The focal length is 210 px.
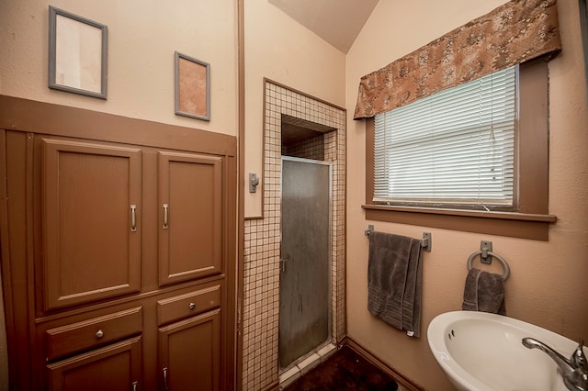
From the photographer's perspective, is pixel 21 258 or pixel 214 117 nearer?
pixel 21 258

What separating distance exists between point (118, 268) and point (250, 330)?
2.84ft

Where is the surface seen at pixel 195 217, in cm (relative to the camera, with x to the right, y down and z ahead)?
(-55, 12, 117)

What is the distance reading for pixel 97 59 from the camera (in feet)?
3.05

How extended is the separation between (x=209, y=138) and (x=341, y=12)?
57.3 inches

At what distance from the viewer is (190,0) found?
3.81 ft

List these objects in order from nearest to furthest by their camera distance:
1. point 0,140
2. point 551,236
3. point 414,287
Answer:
point 0,140, point 551,236, point 414,287

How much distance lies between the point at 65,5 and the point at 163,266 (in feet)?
3.93

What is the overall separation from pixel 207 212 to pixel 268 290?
706 mm

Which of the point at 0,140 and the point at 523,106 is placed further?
the point at 523,106

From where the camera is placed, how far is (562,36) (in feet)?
3.14

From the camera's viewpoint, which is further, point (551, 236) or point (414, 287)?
point (414, 287)

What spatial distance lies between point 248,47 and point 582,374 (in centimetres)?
209

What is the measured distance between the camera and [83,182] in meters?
0.90

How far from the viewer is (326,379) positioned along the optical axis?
5.24ft

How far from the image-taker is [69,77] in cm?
88

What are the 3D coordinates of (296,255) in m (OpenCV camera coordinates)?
(0.02, 0.49, 1.71)

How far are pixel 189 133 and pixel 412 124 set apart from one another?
4.84 ft

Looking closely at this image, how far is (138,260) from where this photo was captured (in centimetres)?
102

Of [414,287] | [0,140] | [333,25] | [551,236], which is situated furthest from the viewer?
[333,25]

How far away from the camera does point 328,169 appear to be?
1922 millimetres

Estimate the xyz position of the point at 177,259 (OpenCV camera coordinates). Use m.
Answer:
(-0.62, 0.34, 1.12)

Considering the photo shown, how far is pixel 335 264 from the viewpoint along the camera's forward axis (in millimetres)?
1897
